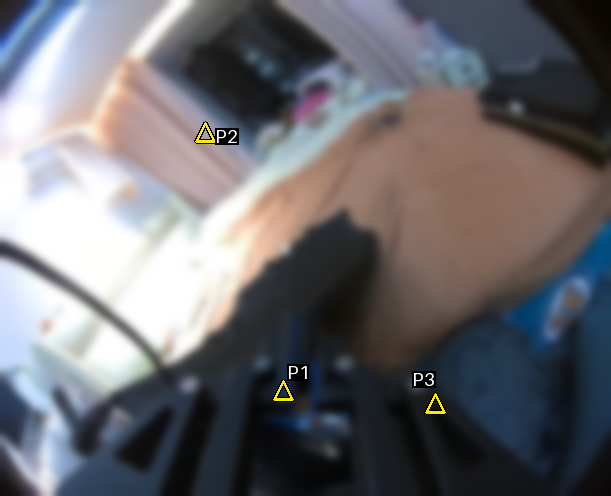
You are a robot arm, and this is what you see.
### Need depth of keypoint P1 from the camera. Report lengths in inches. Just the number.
2.8

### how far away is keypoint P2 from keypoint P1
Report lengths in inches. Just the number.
80.9

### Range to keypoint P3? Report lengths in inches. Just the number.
2.2

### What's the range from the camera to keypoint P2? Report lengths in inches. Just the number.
65.1

